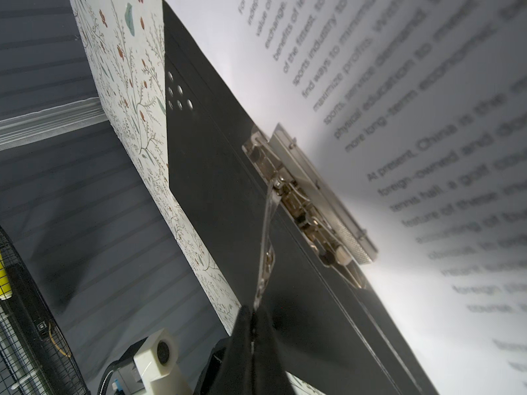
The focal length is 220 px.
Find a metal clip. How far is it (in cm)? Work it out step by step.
Position in the image: (338, 242)
Edge pixels: (252, 129), (361, 270)
Size in pixels = √((361 − 252)² + (270 − 129)²) = 178 px
Physical size ≈ 8.7 cm
Depth = focal length × physical size ÷ size in pixels = 220 × 8.7 ÷ 178 = 10.8 cm
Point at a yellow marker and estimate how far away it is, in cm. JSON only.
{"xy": [5, 292], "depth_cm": 37.0}
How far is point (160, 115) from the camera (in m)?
0.255
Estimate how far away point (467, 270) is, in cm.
7.1
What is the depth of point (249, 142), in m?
0.129
